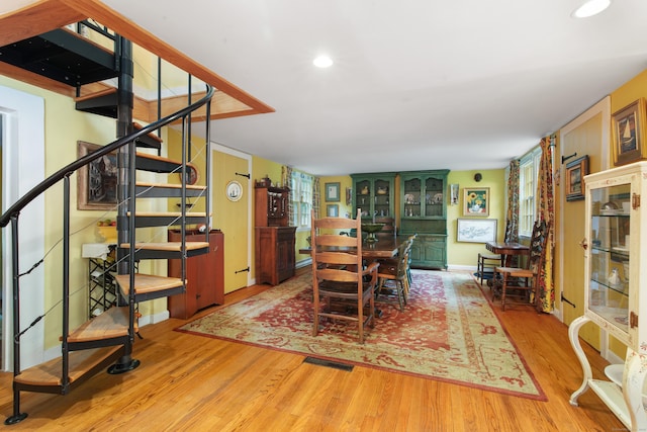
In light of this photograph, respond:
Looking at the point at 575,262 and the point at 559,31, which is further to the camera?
the point at 575,262

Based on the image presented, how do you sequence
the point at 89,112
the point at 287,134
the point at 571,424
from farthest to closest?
the point at 287,134 → the point at 89,112 → the point at 571,424

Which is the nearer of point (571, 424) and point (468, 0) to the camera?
point (468, 0)

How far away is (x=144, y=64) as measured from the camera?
10.1ft

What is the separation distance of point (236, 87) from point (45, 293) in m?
2.30

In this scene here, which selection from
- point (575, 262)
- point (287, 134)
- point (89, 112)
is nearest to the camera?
point (89, 112)

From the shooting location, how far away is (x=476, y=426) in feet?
5.35

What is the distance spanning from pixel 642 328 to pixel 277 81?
2.71 meters

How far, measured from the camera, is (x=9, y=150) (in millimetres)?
2154

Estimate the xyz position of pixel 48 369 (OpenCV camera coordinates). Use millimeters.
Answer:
(-1738, 969, 1808)

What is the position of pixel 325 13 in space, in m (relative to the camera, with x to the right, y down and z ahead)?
(0.01, -1.06, 1.50)

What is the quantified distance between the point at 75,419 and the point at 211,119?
2.69 m

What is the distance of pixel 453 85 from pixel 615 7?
39.2 inches

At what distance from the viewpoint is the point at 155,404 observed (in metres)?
1.84

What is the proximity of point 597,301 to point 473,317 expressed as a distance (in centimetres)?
165

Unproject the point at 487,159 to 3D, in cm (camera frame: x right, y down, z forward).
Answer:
(306, -106, 534)

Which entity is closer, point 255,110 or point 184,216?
point 184,216

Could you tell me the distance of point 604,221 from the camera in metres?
1.85

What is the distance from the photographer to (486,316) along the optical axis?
11.3 feet

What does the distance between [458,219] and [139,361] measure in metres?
6.39

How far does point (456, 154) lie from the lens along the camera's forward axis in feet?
16.4

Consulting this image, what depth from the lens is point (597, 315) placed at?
181cm

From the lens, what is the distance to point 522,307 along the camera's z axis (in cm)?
380
